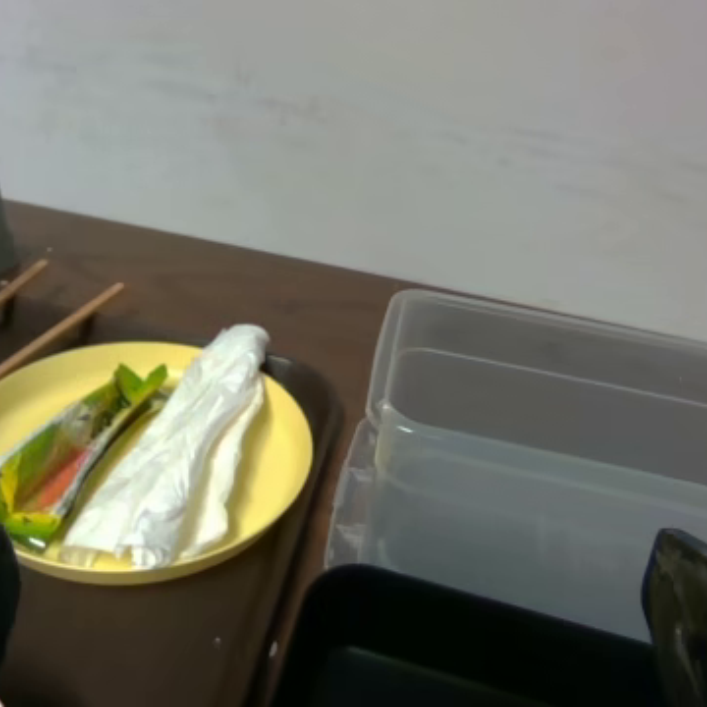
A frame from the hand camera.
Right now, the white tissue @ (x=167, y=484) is 8.6 inches from the gripper tips.
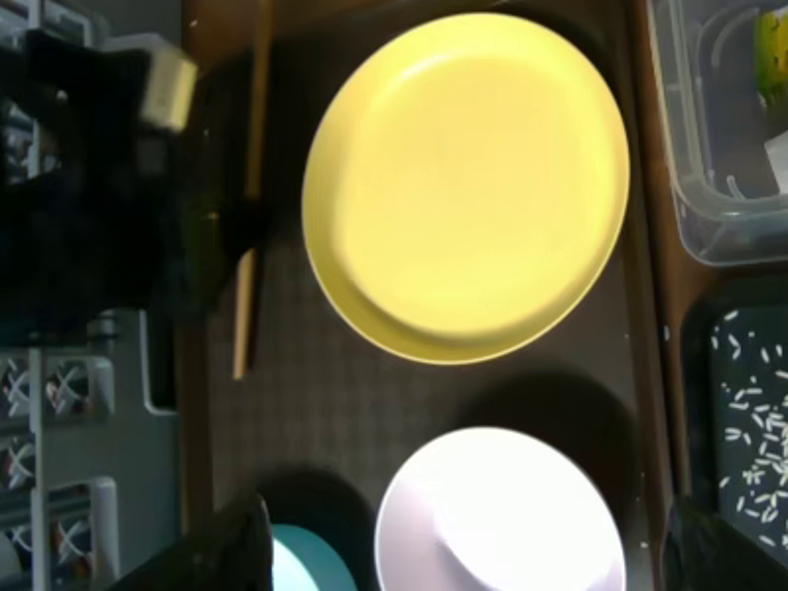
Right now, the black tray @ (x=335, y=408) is 11.6 inches from the gripper tips.
